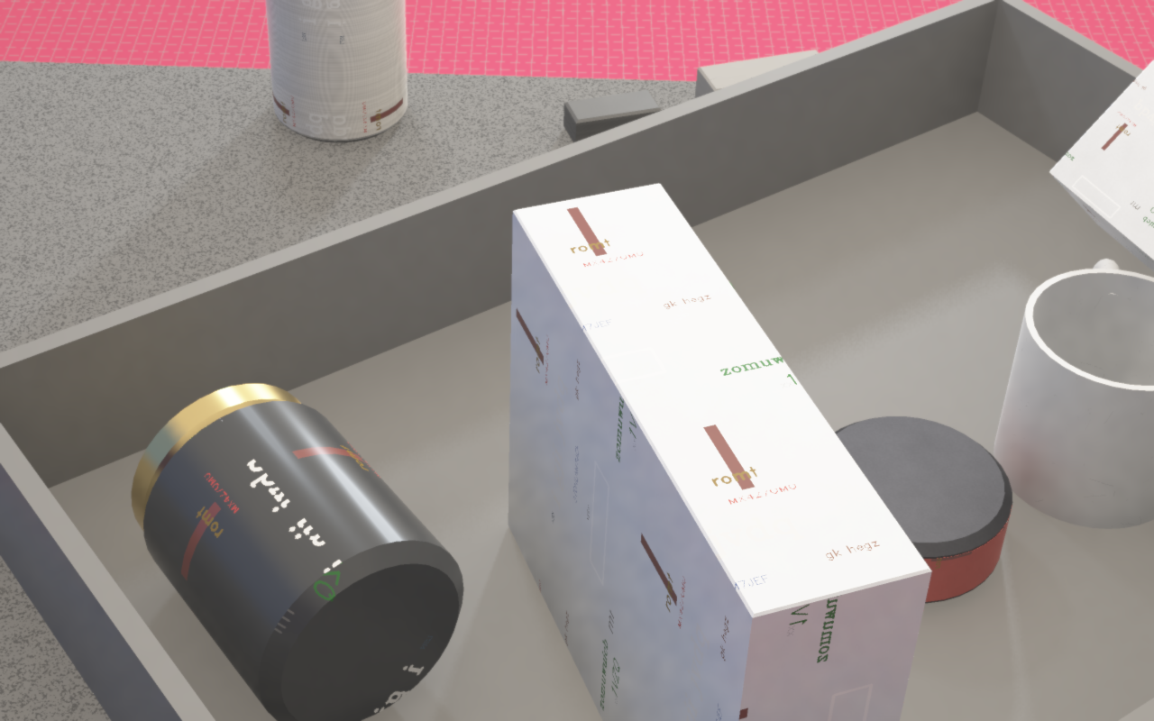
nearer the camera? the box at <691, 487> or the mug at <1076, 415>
Going with the box.
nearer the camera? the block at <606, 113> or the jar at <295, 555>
Going with the jar.
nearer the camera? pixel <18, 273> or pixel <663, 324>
Going with pixel <663, 324>.
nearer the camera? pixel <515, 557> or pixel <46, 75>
Going with pixel <515, 557>.
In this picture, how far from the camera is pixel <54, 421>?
It's 80.9 centimetres away.
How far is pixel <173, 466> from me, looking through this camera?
Depth: 72.9 centimetres.
